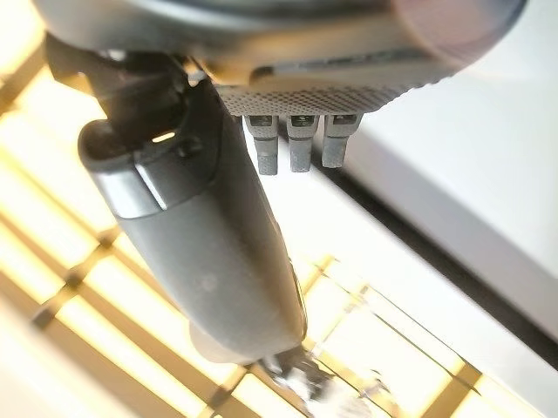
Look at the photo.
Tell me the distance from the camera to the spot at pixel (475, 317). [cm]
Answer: 23.9 centimeters.
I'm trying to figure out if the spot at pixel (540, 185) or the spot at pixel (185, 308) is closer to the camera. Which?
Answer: The spot at pixel (185, 308).
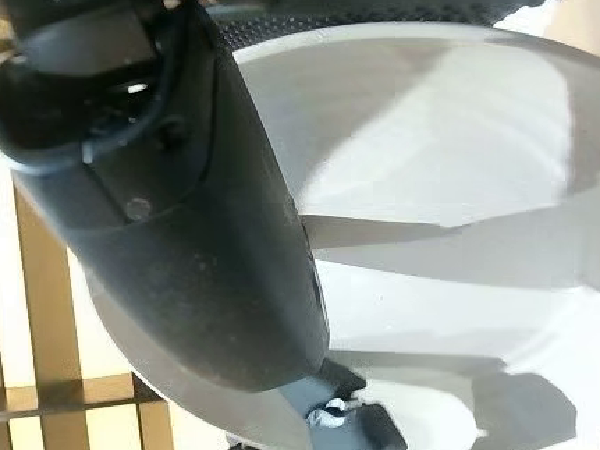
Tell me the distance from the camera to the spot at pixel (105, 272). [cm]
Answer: 6.0 centimeters.
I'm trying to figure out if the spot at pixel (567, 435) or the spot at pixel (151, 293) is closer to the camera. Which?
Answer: The spot at pixel (151, 293).
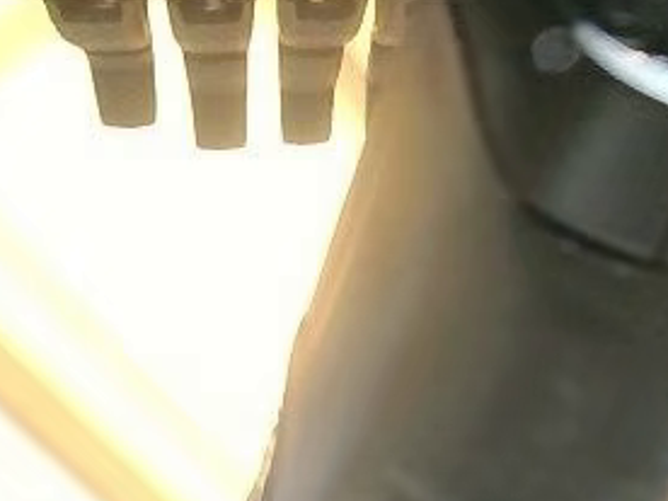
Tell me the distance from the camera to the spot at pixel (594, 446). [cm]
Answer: 6.2 centimeters.
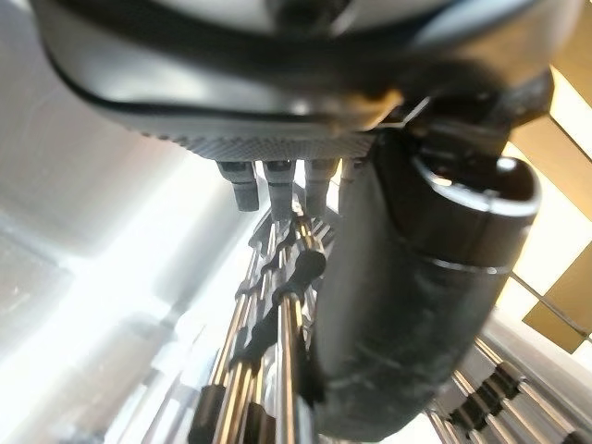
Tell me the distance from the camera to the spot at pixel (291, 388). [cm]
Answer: 6.7 centimeters.
